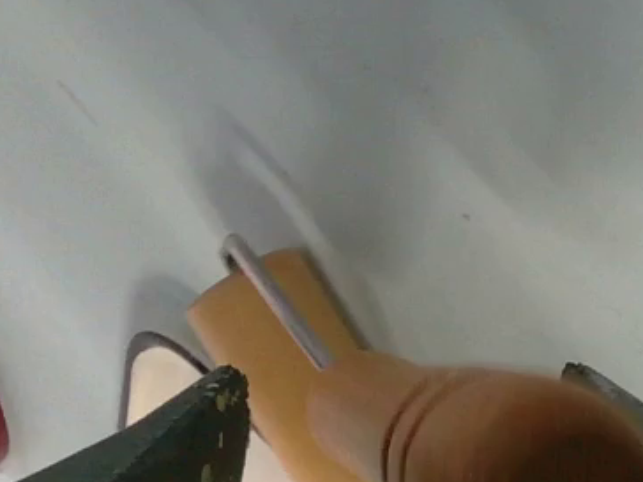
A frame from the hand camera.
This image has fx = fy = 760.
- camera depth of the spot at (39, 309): 0.440 meters
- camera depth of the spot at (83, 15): 0.275 meters
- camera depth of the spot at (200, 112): 0.252 meters
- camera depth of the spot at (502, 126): 0.171 meters
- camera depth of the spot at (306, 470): 0.230 meters
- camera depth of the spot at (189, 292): 0.309 meters
